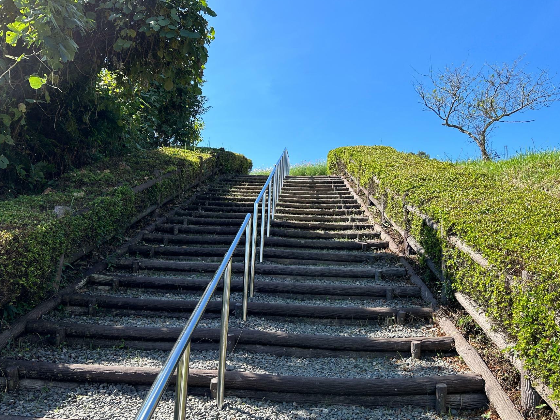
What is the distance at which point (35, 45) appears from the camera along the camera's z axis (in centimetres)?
490

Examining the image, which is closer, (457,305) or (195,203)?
(457,305)

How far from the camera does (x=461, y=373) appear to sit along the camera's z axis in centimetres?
343

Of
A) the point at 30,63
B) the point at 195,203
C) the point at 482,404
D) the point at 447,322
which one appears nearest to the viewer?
the point at 482,404

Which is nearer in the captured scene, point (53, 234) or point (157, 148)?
point (53, 234)

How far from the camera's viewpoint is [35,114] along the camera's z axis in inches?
268

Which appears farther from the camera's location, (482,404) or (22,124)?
(22,124)

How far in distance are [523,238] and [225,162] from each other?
11.9 m

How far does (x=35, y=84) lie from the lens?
4503mm

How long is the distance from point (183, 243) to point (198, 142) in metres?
11.2

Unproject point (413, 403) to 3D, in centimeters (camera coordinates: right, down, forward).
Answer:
(109, 158, 331)

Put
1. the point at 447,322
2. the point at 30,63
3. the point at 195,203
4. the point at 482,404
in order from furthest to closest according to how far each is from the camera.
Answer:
the point at 195,203 > the point at 30,63 > the point at 447,322 > the point at 482,404

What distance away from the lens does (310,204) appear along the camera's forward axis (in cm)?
971

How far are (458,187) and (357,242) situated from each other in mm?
1834

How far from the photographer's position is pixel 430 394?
333 centimetres

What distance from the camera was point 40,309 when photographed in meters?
4.47

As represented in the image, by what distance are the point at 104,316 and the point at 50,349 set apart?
0.73 meters

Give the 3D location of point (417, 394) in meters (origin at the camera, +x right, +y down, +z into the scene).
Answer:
(1.13, 1.52, 3.34)

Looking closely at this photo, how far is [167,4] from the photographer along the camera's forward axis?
238 inches

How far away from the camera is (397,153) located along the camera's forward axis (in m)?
11.4

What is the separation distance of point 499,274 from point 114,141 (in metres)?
7.80

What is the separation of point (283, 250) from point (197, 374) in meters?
3.39

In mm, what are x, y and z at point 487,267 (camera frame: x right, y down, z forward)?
(1802, 504, 3514)
